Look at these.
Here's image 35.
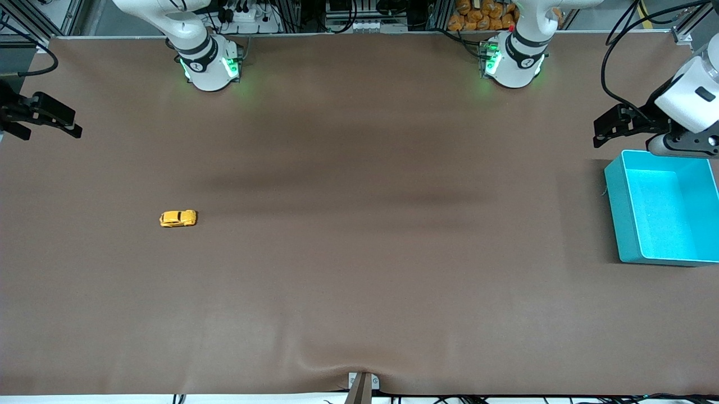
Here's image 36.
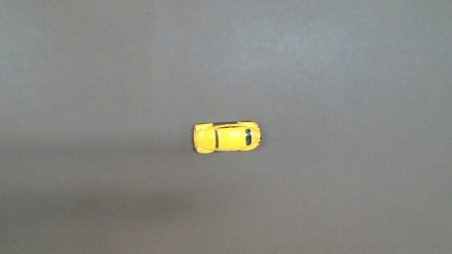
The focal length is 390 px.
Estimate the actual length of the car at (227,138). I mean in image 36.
104 mm
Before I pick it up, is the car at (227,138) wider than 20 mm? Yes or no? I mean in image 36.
yes
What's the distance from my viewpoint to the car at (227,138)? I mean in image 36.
586 mm
